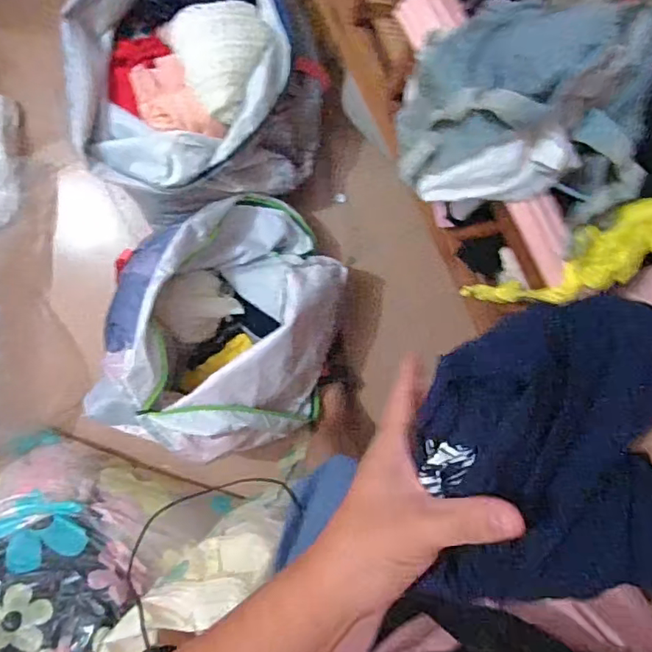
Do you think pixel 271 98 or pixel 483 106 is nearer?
pixel 483 106

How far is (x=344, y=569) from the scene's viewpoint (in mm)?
287

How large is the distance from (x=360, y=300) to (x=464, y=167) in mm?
735

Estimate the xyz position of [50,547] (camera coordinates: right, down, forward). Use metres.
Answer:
(-0.518, 0.415, 1.015)

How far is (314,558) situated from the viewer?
29.6cm

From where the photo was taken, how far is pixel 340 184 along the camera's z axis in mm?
1237

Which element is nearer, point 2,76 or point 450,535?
point 450,535

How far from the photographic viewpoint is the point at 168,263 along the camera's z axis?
92.3 centimetres

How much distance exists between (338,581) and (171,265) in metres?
0.743

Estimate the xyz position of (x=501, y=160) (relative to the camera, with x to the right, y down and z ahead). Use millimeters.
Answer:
(169, -160, 491)

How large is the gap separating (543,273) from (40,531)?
1.011 meters

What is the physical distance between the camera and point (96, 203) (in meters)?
1.271

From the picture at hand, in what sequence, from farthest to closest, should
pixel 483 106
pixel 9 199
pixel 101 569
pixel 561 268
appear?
pixel 9 199 > pixel 101 569 > pixel 561 268 > pixel 483 106

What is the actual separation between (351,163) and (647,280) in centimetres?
77.7

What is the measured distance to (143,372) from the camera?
0.878m

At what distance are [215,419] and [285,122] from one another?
579 millimetres

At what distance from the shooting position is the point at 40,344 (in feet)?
3.922

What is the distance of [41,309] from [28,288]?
54 millimetres

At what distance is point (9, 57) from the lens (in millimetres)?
1236

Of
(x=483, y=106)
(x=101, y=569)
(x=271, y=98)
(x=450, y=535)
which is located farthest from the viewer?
(x=101, y=569)

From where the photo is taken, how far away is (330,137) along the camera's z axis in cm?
118.6

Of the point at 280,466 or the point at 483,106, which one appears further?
the point at 280,466

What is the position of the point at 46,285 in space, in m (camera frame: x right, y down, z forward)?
(-0.633, -0.092, 1.199)
